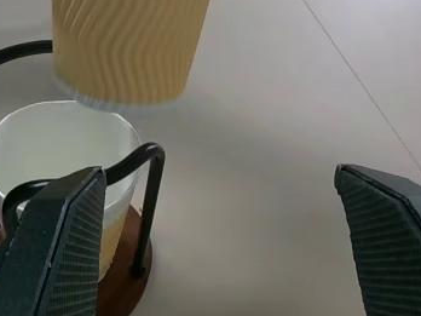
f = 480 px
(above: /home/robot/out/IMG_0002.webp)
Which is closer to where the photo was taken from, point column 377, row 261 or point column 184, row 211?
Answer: Point column 377, row 261
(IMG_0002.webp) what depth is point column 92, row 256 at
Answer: 8.6 centimeters
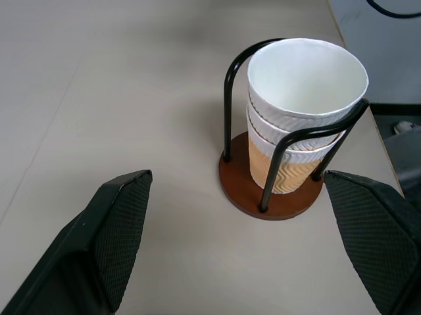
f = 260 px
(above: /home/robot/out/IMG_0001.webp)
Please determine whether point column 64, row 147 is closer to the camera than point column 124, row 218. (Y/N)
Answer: N
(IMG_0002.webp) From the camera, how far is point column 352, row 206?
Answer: 10.0 centimeters
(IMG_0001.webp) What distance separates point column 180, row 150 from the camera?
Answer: 29.2 centimeters
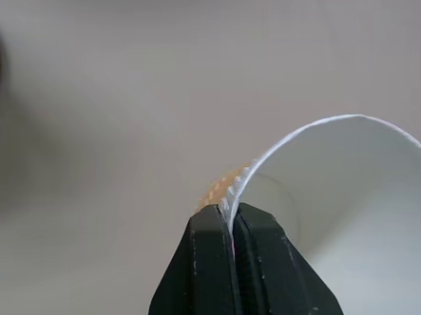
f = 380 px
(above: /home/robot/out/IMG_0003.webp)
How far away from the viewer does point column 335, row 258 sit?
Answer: 14.5 centimeters
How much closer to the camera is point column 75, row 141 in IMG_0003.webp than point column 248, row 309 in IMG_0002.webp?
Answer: 9.4 centimeters
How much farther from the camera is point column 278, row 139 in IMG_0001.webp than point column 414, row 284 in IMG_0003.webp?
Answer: 5.9 centimeters
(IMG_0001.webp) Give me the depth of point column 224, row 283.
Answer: 21.6 centimeters
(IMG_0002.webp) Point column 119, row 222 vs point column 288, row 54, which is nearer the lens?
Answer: Point column 119, row 222
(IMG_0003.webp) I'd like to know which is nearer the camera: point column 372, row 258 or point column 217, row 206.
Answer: Point column 217, row 206
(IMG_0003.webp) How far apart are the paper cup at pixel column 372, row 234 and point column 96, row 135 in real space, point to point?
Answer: 14.2 centimeters
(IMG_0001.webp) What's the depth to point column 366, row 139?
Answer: 28.9 centimeters
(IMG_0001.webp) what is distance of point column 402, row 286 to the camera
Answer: 6.2 centimeters
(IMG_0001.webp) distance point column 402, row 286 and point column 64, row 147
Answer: 32.8 centimeters
